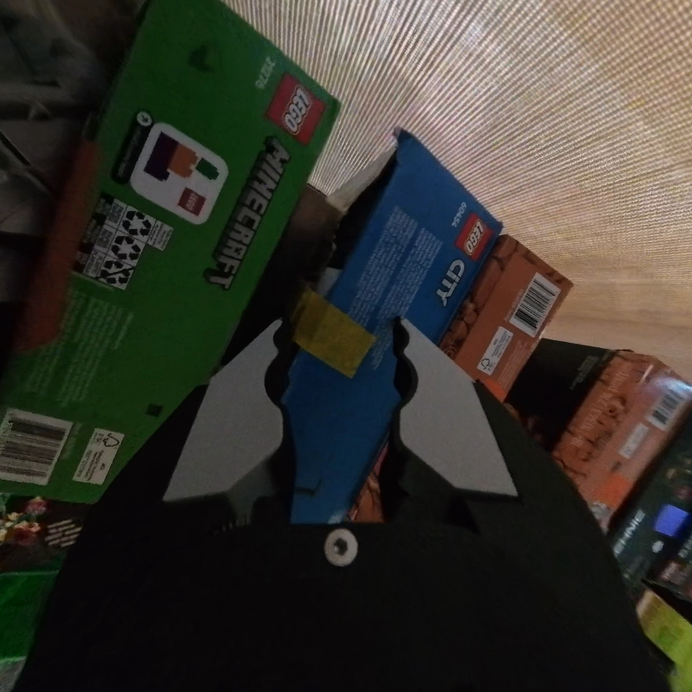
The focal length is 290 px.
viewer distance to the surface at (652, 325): 0.295 m
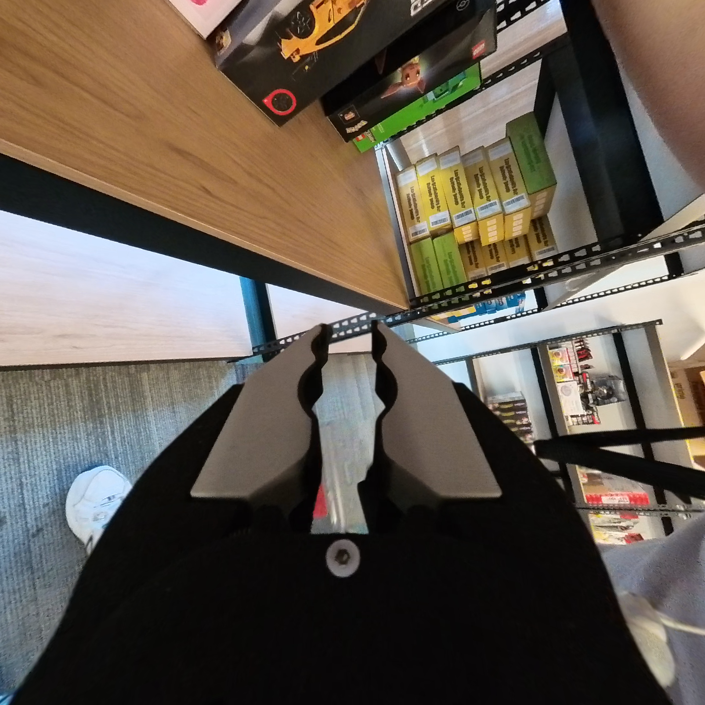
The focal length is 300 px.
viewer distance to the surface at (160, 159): 0.210 m
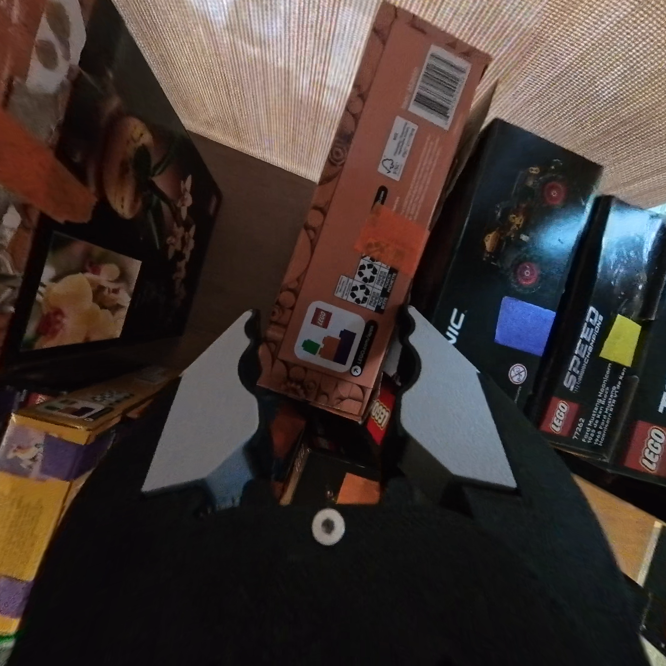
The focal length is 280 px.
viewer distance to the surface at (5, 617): 0.179 m
